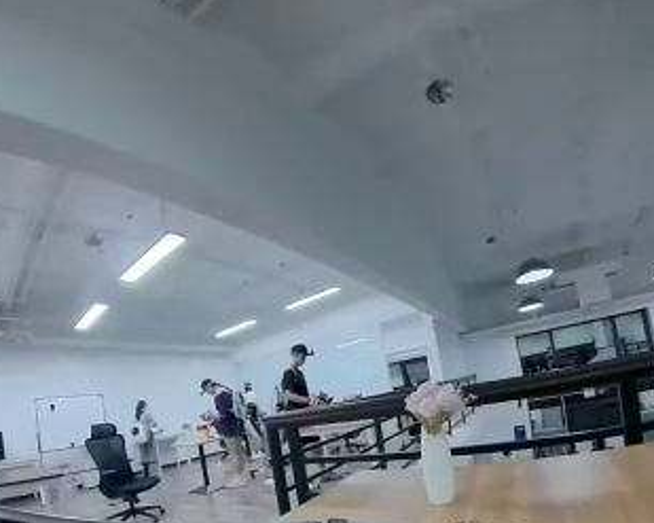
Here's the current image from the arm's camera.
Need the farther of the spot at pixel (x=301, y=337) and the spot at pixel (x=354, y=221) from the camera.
The spot at pixel (x=301, y=337) is further.

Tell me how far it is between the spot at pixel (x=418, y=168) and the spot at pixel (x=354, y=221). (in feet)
I'd say 3.9 ft.

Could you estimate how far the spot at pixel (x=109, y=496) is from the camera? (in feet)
7.3 ft, roughly.

